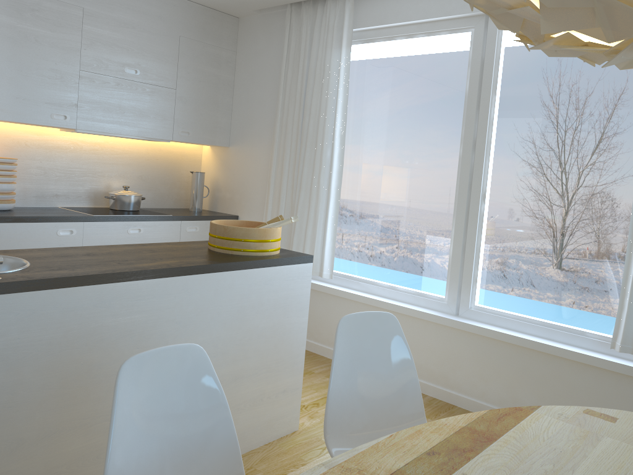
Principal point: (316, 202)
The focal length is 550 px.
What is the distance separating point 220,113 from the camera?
190 inches

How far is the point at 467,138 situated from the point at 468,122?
0.10m

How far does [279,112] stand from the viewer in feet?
14.5

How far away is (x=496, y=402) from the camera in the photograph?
3287mm

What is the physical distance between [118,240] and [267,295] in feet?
5.95

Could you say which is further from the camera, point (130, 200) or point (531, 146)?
point (130, 200)

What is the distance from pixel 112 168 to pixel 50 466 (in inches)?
117

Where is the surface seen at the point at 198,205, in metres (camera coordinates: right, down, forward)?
(-1.07, 0.02, 4.93)

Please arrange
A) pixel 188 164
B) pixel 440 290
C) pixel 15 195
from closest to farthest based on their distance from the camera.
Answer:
1. pixel 440 290
2. pixel 15 195
3. pixel 188 164

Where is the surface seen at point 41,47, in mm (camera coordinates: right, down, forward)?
(-1842, -1041, 3659)

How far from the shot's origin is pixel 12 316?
1.79 m

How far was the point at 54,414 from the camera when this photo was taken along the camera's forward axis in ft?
6.33

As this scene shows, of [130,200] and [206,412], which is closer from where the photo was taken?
[206,412]

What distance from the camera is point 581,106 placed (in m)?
3.09

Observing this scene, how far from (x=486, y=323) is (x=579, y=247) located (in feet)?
2.39

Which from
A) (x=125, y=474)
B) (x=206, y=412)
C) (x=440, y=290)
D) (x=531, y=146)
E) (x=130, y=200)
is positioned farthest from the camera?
(x=130, y=200)

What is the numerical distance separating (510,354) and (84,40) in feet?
11.5

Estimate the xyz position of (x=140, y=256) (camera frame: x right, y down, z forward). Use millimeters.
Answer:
(-779, 238, 2415)

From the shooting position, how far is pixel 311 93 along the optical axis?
13.8ft

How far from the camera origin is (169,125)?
14.6ft

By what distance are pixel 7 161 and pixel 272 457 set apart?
262 centimetres

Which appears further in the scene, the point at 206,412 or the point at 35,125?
the point at 35,125

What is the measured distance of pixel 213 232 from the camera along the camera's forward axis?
2.77m
